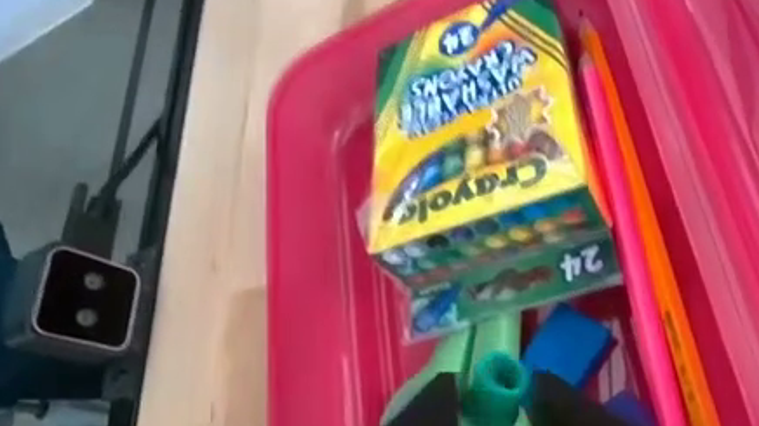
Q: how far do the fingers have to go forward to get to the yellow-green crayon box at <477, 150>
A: 8.6 cm
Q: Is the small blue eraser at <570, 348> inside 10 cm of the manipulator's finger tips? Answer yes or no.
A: yes
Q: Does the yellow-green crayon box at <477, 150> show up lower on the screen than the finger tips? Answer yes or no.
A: no
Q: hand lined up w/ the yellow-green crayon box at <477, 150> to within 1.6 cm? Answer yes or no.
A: no
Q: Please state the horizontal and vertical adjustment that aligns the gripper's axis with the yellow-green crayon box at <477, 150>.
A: 0.1 cm to the left; 3.7 cm up
